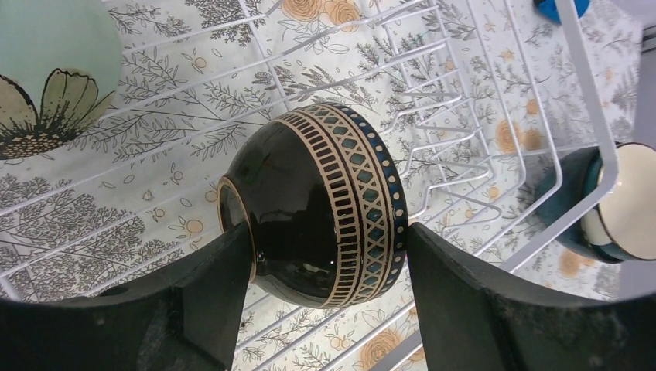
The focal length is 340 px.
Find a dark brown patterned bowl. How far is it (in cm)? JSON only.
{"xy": [325, 209], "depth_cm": 12.6}
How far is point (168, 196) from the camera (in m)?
0.230
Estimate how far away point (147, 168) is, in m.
0.225
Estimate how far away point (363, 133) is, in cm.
14.2
